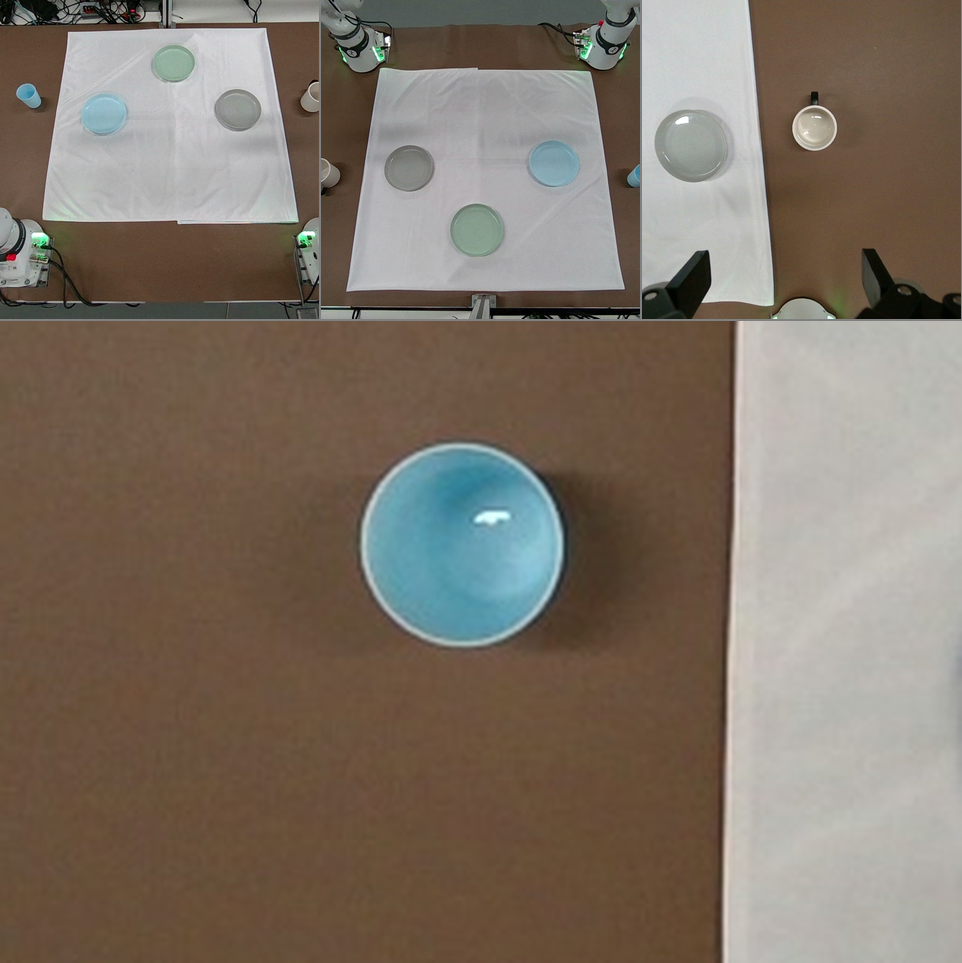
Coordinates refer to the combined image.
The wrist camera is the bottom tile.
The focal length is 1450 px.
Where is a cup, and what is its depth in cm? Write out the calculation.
Pixel: (460, 542)
Opposite edges: (359, 547), (565, 547)
Span in pixels = 565 - 359 = 206 px
Real span ≈ 8.5 cm
Distance = focal length * real span / span in pixels = 1450 * 8.5 / 206 = 59.8 cm
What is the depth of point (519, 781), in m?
0.64
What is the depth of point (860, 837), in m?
0.64
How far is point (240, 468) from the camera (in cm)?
62.5
